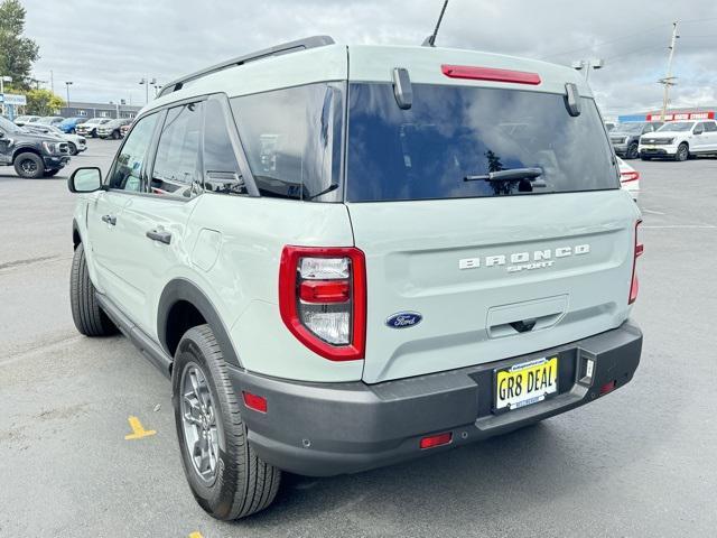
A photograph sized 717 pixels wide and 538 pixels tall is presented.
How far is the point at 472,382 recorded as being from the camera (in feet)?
7.42

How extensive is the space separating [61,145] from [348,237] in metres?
18.7

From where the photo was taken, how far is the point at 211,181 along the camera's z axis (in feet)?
8.78

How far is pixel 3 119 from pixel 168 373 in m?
18.2

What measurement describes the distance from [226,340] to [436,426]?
0.85 m

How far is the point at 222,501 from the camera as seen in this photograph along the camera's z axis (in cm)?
251

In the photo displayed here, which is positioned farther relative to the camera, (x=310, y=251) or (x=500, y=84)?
(x=500, y=84)

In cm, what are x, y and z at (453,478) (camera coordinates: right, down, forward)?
(46, 102, 298)

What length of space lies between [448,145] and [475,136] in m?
0.15

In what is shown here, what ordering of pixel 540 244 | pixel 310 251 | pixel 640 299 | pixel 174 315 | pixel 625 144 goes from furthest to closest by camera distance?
pixel 625 144 > pixel 640 299 > pixel 174 315 > pixel 540 244 > pixel 310 251

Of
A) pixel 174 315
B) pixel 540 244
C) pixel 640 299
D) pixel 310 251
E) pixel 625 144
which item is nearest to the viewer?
pixel 310 251

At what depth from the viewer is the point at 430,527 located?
2605 millimetres

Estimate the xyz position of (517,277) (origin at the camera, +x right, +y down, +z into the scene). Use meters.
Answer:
(0.63, 0.03, 2.41)

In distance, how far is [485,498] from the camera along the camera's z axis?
111 inches

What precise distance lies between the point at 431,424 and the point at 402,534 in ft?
2.27

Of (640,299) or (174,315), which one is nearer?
(174,315)

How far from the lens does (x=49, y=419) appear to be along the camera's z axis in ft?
11.6

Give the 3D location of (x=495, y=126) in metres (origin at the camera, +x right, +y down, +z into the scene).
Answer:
(0.56, -0.58, 2.49)

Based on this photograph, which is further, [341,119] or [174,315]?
[174,315]

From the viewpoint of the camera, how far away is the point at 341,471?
2213 mm

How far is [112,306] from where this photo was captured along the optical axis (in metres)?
4.01

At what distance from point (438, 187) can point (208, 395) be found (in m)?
1.33

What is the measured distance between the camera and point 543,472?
3.04 metres
